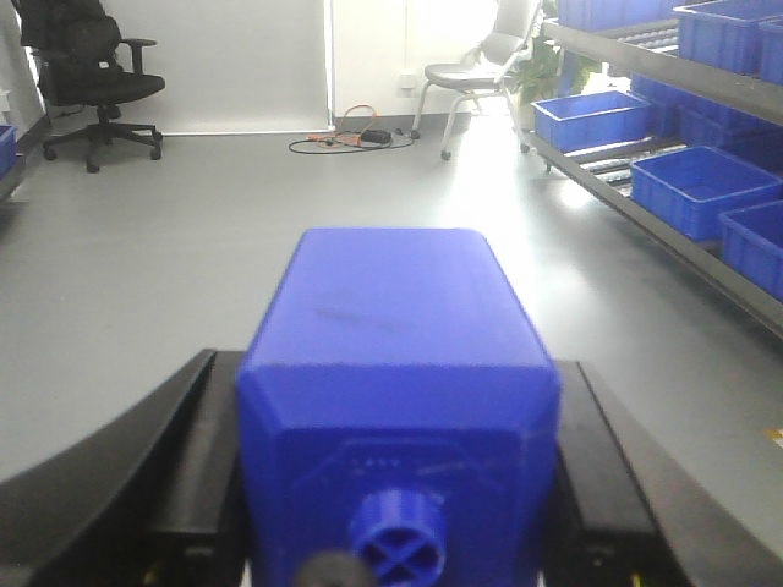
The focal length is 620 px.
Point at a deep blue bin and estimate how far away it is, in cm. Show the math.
Pixel: (398, 384)
Endpoints: (239, 407), (557, 407)
Size in the image = 557 - 239 = 318 px
Physical size ≈ 4.2 cm
Depth = focal length * physical size / size in the image = 620 * 4.2 / 318 = 8.2 cm
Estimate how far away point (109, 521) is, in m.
0.068
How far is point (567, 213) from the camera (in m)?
2.758
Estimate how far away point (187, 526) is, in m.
0.077
